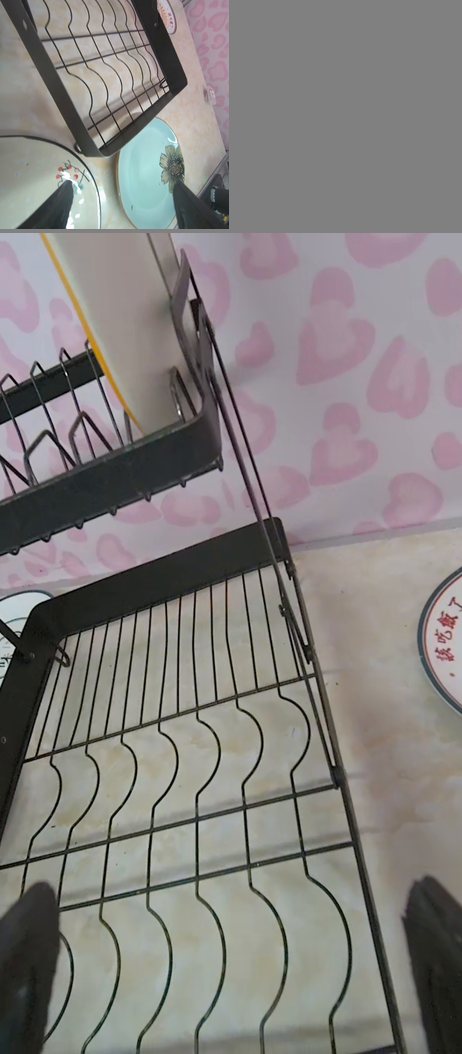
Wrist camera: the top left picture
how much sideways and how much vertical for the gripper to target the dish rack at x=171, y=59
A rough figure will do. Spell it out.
right: thirteen centimetres, then up: six centimetres
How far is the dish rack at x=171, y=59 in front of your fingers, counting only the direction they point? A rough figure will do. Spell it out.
twenty-eight centimetres
